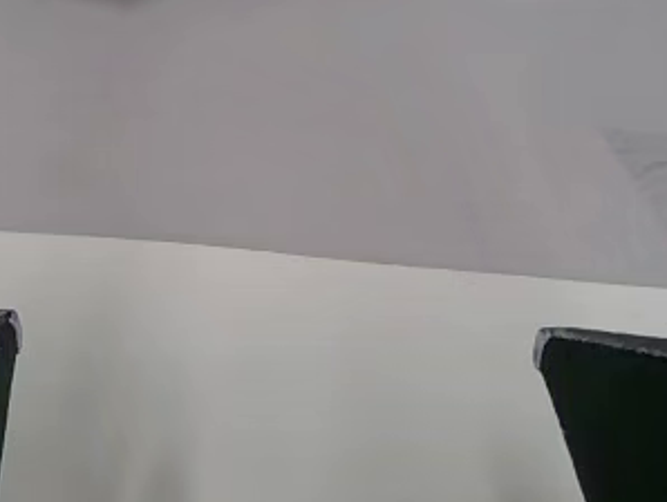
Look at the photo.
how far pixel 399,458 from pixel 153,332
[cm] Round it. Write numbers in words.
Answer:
Five centimetres
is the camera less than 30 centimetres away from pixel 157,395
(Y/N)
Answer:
Y
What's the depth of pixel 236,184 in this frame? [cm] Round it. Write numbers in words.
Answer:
Twenty-one centimetres
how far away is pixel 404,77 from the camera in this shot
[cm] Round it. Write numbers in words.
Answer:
Twenty-seven centimetres
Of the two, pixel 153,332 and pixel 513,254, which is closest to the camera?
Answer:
Pixel 153,332
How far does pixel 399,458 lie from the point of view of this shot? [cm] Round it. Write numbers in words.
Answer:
Fifteen centimetres
